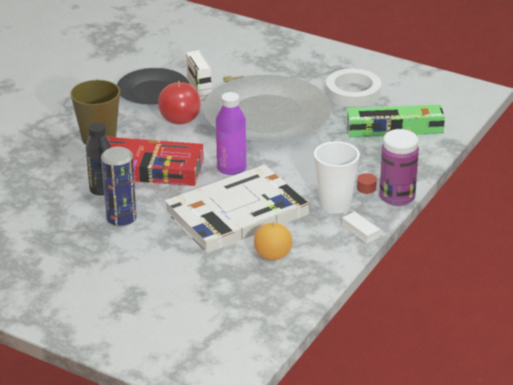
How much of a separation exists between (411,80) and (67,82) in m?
0.69

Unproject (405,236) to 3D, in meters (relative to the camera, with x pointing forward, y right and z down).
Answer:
(3.846, 0.411, 0.120)

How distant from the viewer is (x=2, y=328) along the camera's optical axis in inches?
85.81

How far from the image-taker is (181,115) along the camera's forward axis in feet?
8.62

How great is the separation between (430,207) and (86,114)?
5.346ft

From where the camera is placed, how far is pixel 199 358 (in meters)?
2.12

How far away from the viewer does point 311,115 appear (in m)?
2.68

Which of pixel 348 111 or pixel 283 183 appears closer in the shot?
pixel 283 183

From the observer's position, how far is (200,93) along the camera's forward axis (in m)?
2.73

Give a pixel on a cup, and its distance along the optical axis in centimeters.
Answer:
[336,175], 237.0 centimeters

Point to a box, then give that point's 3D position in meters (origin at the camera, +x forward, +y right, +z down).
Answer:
[199, 73], at (2.702, -0.111, -0.230)

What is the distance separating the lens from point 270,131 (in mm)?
2640

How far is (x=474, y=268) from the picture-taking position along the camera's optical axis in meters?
3.73

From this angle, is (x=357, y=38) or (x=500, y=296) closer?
(x=500, y=296)

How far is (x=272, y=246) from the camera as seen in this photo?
2280 mm

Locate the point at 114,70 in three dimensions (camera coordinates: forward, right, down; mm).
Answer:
(2838, -289, -247)

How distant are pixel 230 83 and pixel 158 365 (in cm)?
81.2

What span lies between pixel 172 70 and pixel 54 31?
0.33 meters
